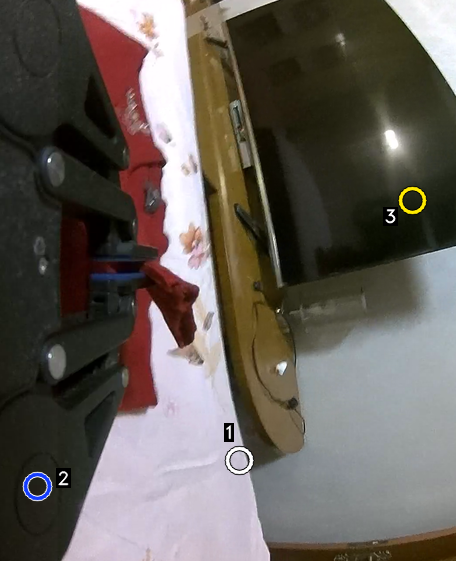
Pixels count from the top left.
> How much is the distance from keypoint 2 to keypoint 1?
0.440 m.
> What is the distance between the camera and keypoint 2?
0.045 m.
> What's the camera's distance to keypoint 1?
0.422 m.
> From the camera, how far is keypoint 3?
0.748 m.
